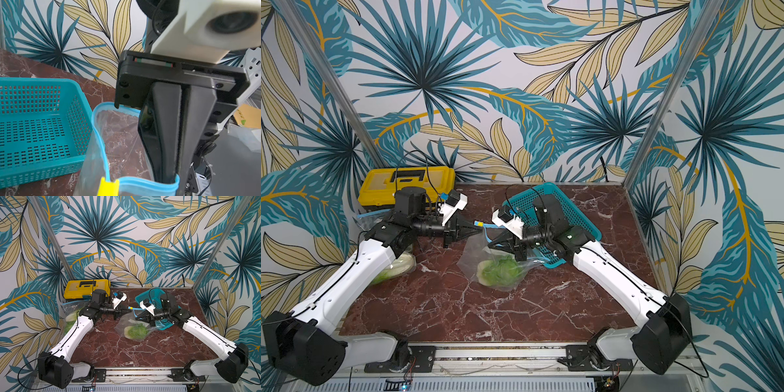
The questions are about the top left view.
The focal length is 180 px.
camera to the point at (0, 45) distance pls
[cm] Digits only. 71.7
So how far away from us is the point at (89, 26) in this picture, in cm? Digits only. 69.1
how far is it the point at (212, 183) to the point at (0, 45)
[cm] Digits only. 93.7
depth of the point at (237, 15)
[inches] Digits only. 3.5
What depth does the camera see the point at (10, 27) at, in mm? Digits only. 699
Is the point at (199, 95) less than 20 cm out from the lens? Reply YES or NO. YES
